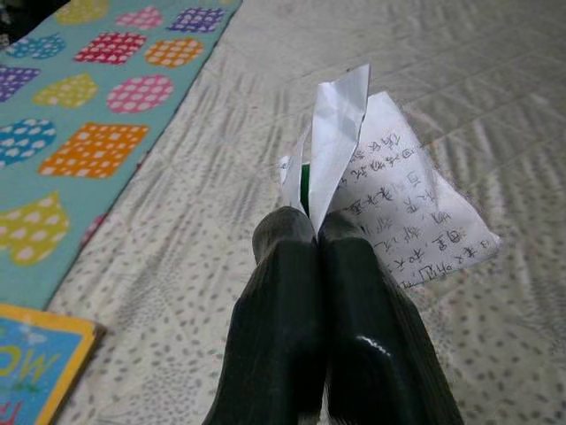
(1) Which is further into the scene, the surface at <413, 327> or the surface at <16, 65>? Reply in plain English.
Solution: Farther: the surface at <16, 65>
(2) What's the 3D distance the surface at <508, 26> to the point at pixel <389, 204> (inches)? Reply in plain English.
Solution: Best guess: 38.6 inches.
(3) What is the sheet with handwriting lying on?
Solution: The handwritten sheet is lying on a pale quilted cloth with a small speckled pattern.
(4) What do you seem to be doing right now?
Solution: I seem to be gripping a piece of paper to pick it up or move it.
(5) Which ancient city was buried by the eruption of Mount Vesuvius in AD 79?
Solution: Pompeii was buried by the eruption of Mount Vesuvius in AD 79.
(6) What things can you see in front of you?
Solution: Paper with handwriting, a speckled quilted cloth, a teal patterned mat, a colourful book-like item, dark gripper fingers
